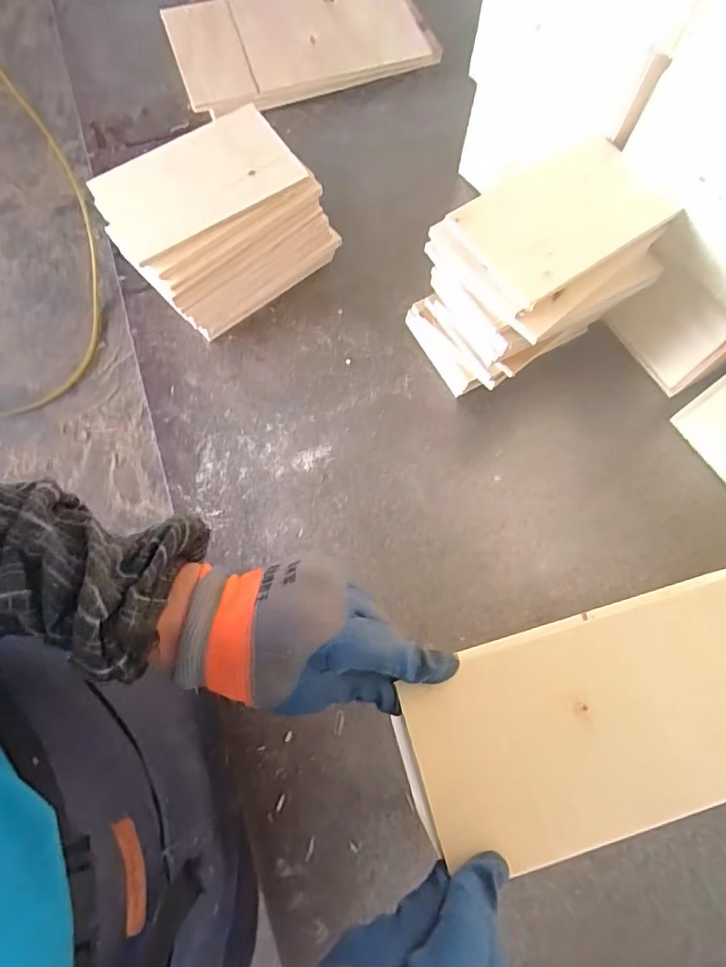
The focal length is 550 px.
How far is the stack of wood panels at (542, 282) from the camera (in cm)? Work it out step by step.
Edges: (416, 342), (664, 191)
True size: about 30.0 cm
Apparent size = sqrt((664 - 416)^2 + (342 - 191)^2) = 290 px
Distance from the camera = focal length * true size / apparent size = 550 * 30.0 / 290 = 56.9 cm
